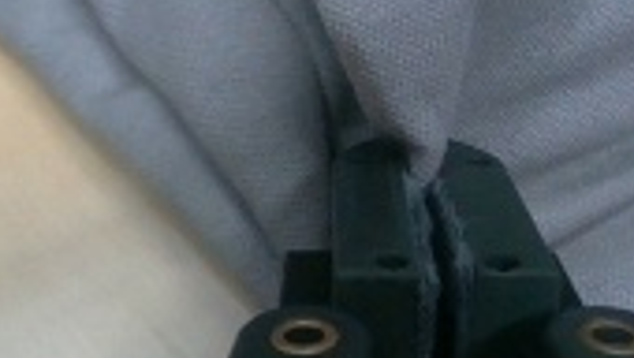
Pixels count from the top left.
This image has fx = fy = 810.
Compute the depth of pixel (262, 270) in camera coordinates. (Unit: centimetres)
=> Approximately 9.9 cm.
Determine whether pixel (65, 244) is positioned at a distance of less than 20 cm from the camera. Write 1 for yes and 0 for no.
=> 1
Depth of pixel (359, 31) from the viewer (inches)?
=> Pixel (359, 31) sits about 3.4 in away.
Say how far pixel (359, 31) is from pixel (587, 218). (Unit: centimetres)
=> About 3.9 cm.
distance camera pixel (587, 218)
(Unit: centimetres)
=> 10.1 cm.
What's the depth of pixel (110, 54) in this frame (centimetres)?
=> 11.3 cm from the camera.
